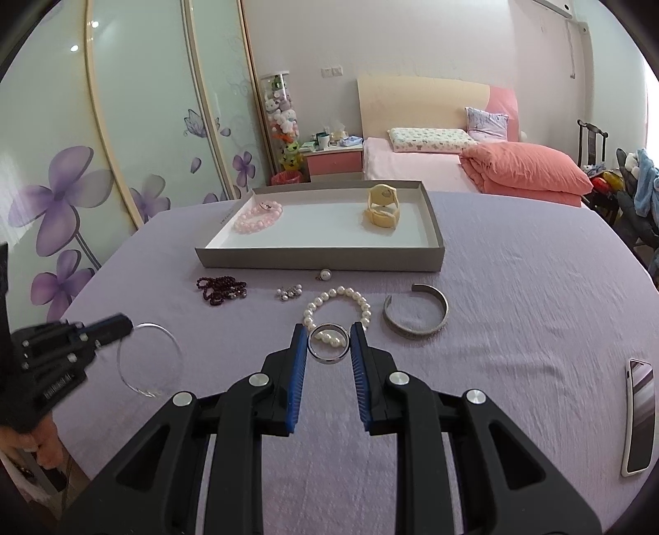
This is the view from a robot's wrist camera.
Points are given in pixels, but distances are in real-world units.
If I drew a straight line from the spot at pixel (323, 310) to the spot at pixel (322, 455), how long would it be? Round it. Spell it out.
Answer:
six inches
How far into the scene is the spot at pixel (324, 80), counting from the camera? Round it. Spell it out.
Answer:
sixty-nine inches
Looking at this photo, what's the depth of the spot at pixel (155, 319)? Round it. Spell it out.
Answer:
eleven inches
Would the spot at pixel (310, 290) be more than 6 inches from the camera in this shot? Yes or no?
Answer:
yes
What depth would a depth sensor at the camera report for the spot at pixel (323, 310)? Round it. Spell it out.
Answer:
ten inches
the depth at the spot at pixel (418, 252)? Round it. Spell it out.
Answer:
ten inches
